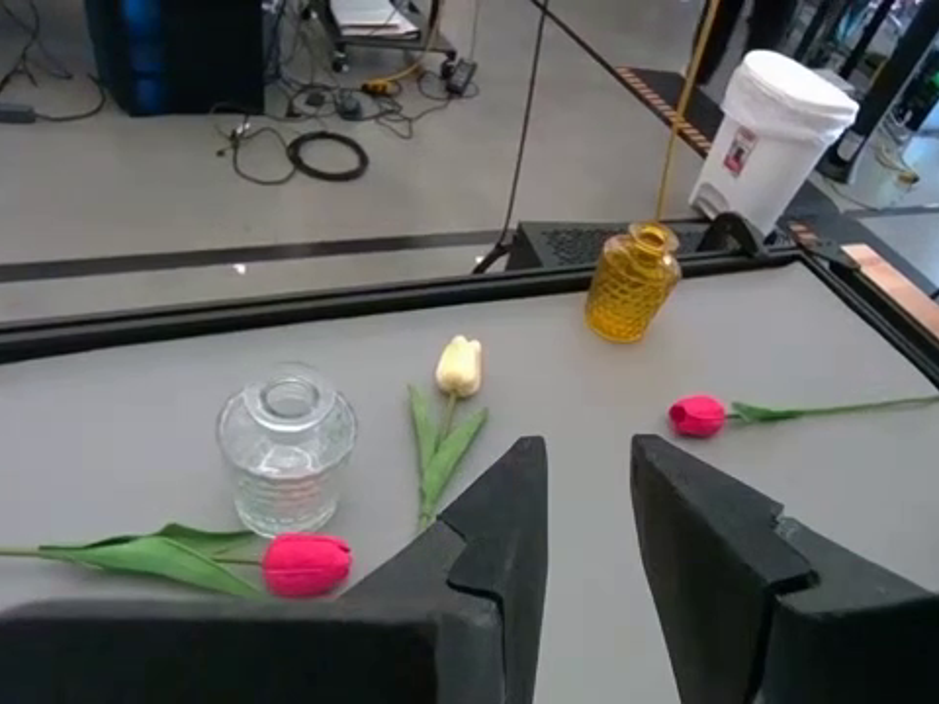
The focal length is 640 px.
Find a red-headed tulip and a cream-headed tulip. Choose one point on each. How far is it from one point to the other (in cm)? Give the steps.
Red-headed tulip: pixel (302, 564), depth ≈ 33.8 cm
Cream-headed tulip: pixel (456, 366), depth ≈ 47.0 cm
Difference across the image ≈ 12.5 cm
Depth difference = 47.0 - 33.8 = 13.2 cm
Total distance = √(difference across the image² + depth difference²) = √(12.5² + 13.2²) = 18.2 cm
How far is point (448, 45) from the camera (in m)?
3.00
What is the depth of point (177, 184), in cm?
192.8
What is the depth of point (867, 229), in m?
2.98
